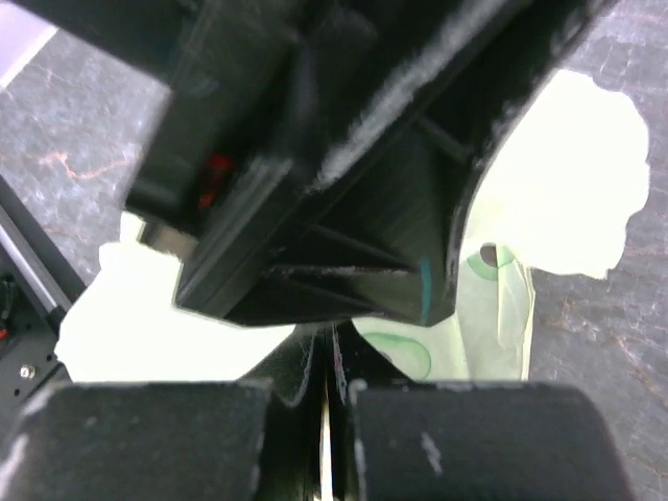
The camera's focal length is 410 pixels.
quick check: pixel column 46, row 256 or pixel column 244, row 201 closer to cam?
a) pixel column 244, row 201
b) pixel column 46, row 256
a)
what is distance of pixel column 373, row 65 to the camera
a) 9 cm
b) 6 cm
b)
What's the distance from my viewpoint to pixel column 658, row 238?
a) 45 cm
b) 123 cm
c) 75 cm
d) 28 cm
d)
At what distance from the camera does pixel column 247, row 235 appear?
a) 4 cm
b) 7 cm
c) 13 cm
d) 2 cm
b)
